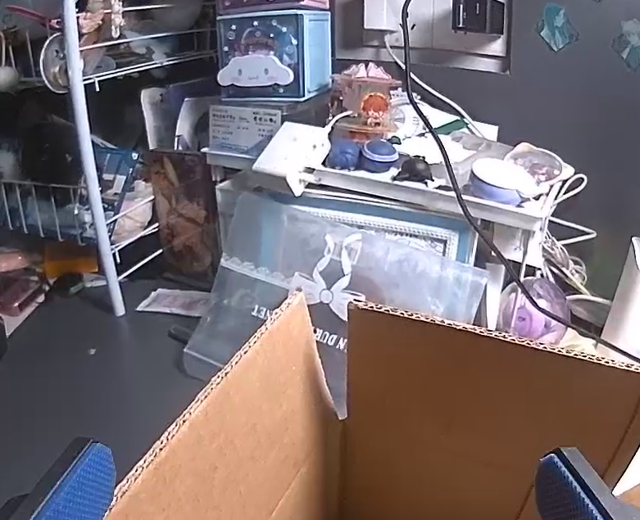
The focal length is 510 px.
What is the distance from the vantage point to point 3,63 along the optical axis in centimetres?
42.9

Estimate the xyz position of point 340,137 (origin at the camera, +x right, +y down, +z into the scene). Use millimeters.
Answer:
(18, -110, 448)

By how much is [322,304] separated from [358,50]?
0.320 m

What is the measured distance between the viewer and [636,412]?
0.154 m

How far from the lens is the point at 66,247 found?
0.592 m

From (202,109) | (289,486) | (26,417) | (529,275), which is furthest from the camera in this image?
(202,109)

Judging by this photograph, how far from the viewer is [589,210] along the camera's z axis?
0.483 m

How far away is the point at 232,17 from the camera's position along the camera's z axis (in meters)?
0.437

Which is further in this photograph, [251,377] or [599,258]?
[599,258]

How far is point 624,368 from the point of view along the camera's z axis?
0.500 feet

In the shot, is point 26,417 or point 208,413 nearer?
point 208,413

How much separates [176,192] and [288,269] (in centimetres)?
18.8

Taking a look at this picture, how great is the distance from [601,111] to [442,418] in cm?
40.3

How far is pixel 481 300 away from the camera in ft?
1.196

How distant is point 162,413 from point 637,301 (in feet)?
1.293

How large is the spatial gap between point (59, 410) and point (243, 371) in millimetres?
311

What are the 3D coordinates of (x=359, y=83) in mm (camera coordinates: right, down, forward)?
(36, -163, 446)

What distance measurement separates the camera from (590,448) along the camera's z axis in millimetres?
171

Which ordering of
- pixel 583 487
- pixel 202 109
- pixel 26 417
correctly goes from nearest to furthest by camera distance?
pixel 583 487
pixel 26 417
pixel 202 109

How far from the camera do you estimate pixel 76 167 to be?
1.603 feet

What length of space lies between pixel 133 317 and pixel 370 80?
0.340 m

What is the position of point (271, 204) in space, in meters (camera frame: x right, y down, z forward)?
(-0.041, -0.048, 0.432)

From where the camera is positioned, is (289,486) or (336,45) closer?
(289,486)
